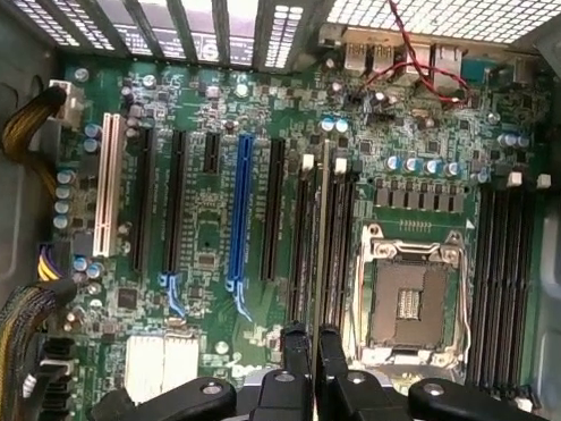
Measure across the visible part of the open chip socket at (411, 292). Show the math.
Actual size ≈ 7.1 cm
Endpoints: (406, 349), (416, 242)
Apparent size = √((416 − 406)² + (349 − 242)²) = 107 px
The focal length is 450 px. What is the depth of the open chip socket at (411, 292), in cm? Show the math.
Depth = focal length × actual size / apparent size = 450 × 7.1 / 107 = 29.9 cm
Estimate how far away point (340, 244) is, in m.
0.289
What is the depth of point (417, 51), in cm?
26.6
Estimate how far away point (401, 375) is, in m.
0.287
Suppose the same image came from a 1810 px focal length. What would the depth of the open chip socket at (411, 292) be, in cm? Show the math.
Depth = focal length × actual size / apparent size = 1810 × 7.1 / 107 = 120.1 cm
